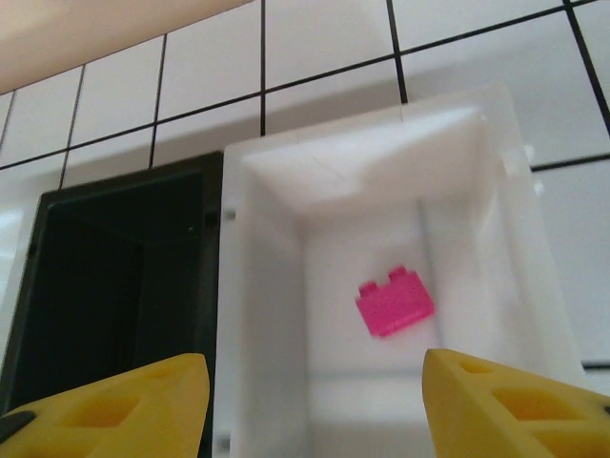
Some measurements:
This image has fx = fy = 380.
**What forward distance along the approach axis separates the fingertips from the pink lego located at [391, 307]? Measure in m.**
Roughly 0.071 m ahead of the tips.

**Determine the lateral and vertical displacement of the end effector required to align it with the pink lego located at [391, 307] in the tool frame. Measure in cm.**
The gripper should go 3.7 cm to the right and 3.5 cm down.

